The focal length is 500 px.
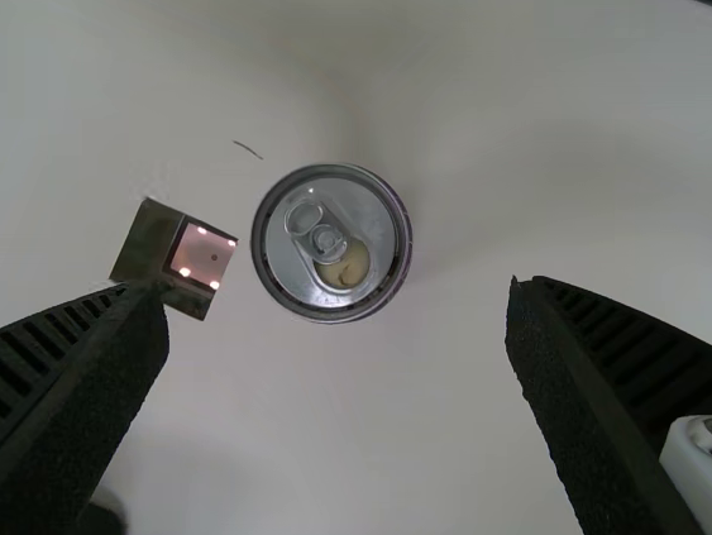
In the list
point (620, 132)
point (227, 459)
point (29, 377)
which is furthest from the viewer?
point (227, 459)

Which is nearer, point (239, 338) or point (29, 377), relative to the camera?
point (29, 377)

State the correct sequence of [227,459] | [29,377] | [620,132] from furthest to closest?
[227,459], [620,132], [29,377]

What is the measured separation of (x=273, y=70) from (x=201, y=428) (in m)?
0.24

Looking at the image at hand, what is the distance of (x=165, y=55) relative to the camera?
1.103ft

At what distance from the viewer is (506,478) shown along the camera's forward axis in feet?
1.03

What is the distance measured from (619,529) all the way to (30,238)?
0.39m

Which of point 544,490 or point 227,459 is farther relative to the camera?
point 227,459

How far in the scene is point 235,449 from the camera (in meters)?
0.33

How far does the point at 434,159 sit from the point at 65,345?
0.27m

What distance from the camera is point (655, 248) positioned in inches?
12.01

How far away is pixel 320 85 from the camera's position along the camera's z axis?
326 millimetres

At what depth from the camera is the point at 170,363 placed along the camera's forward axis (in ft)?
1.10

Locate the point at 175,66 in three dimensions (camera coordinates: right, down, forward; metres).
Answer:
(-0.122, -0.136, 0.335)

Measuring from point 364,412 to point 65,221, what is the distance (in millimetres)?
241

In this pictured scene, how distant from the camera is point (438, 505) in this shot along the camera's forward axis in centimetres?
31.7

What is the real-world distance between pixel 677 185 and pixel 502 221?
112 mm

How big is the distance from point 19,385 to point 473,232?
0.892 ft

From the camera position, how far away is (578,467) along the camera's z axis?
0.08 meters

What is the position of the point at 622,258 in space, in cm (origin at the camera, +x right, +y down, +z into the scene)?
(16.9, -0.6, 30.7)

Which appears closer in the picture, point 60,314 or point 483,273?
point 60,314

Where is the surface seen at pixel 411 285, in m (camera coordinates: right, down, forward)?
(0.036, 0.011, 0.319)

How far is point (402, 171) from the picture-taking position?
32.1cm
